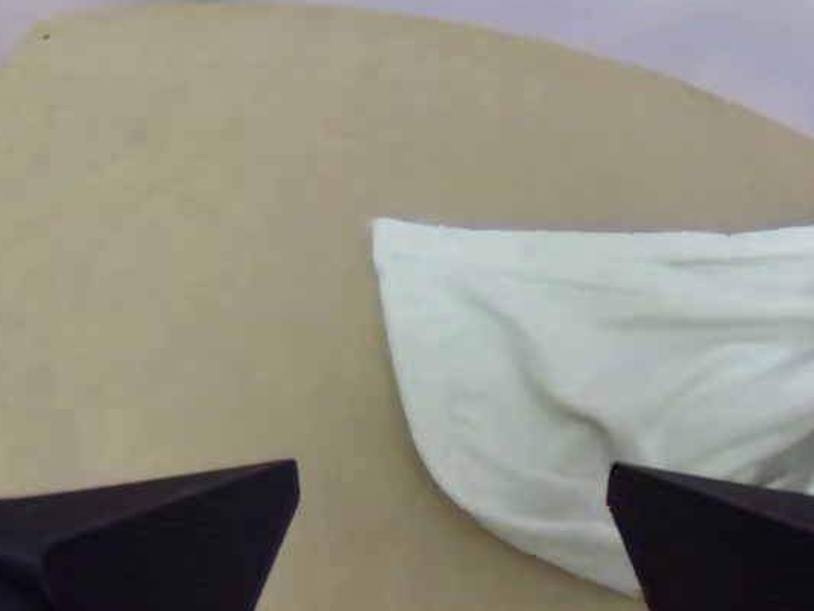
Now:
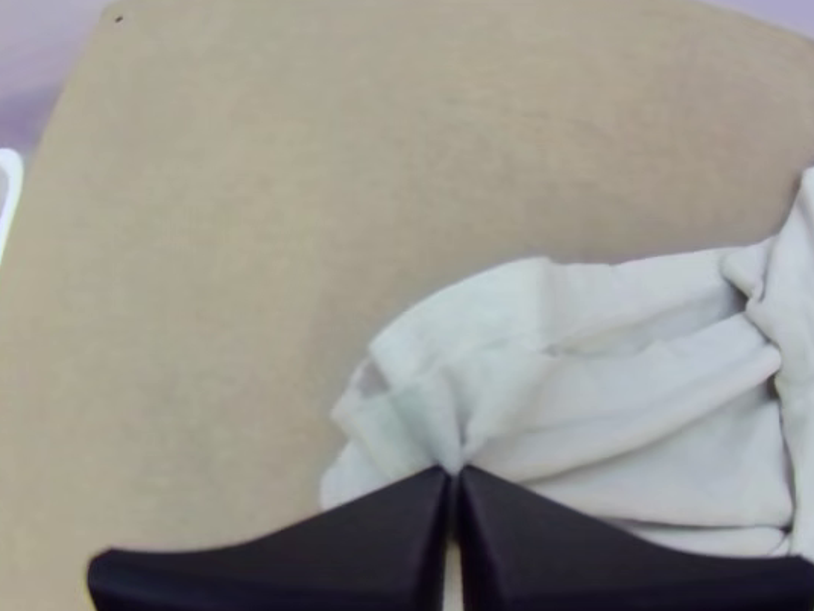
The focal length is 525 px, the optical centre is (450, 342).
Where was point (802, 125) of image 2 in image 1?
[673, 161]
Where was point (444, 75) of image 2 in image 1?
[327, 105]
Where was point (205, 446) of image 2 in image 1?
[76, 433]
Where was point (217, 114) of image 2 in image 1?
[121, 129]
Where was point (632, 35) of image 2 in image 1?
[510, 78]
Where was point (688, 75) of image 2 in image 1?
[561, 114]
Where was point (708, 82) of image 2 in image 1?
[580, 121]
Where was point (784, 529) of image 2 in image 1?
hidden
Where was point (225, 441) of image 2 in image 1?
[94, 430]
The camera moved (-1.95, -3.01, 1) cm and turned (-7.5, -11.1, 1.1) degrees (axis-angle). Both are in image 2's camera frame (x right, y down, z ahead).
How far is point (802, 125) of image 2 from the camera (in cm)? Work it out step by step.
Match in image 1: (673, 161)
Lens distortion: too large to triangulate
Estimated depth ≈ 28.3 cm
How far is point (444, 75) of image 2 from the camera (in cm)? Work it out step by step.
Match in image 1: (327, 105)
Lens distortion: too large to triangulate
Estimated depth ≈ 27.4 cm
